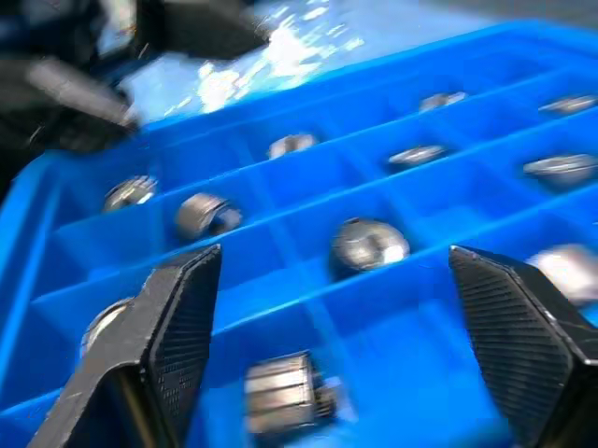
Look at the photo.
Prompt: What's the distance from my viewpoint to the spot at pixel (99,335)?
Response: I'd estimate 0.064 m.

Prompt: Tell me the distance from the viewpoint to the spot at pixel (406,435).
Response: Its depth is about 0.088 m.

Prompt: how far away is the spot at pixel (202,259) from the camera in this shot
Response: Close to 0.089 m.

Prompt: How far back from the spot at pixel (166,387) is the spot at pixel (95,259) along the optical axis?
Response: Around 0.113 m, I think.

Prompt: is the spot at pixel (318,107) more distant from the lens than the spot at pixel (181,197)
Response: yes

